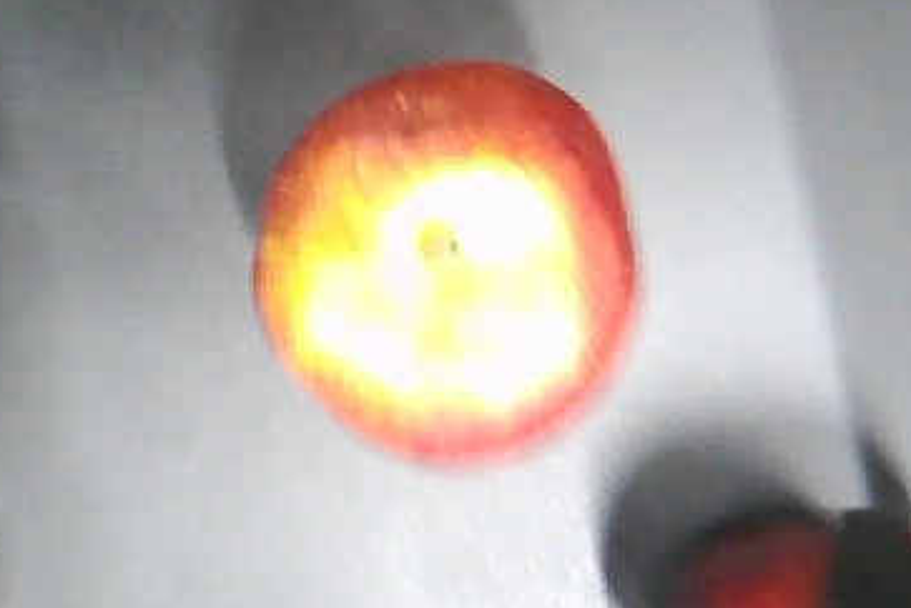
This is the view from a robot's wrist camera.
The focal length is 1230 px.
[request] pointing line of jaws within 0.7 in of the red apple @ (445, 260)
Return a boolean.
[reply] True
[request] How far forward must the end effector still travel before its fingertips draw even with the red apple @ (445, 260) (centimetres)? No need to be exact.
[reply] Roughly 8 cm
